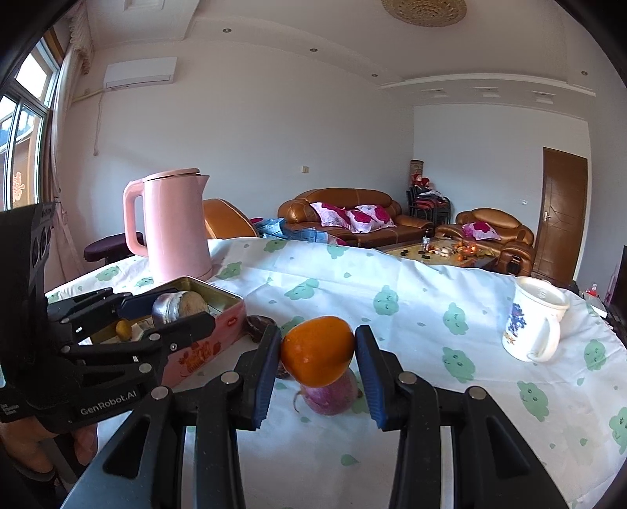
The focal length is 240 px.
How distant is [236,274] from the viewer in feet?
1.572

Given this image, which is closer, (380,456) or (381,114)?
(380,456)

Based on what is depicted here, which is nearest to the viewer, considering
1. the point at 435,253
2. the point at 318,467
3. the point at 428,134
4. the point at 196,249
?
the point at 318,467

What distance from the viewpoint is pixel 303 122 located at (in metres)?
2.695

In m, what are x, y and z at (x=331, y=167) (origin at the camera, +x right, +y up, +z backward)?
(0.213, 1.417, -3.134)

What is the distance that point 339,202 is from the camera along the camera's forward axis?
9.846ft

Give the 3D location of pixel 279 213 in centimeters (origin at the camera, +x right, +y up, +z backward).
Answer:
(-43.6, 67.1, -280.7)

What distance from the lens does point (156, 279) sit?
1.376 feet

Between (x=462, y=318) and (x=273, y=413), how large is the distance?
0.315 meters

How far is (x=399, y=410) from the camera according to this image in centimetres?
6.3

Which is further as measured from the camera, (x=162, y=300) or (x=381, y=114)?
(x=381, y=114)

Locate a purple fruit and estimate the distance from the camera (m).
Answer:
[333, 395], 0.173 m

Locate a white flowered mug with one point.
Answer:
[535, 325]

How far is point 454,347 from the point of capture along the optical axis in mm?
270

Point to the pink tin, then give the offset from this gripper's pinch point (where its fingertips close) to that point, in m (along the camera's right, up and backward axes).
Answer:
[231, 313], offset (-0.104, -0.017, -0.146)

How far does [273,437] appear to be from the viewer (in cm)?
16.3

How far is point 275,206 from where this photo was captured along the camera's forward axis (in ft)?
9.242

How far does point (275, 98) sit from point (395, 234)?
7.411ft

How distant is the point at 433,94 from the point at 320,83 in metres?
2.088

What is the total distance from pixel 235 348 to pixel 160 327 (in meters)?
0.168
